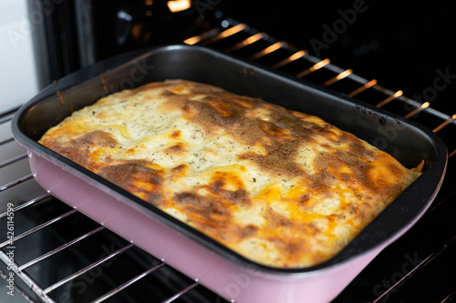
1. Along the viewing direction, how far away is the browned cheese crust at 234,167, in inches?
29.9 inches
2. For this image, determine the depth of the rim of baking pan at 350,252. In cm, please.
65.7 centimetres
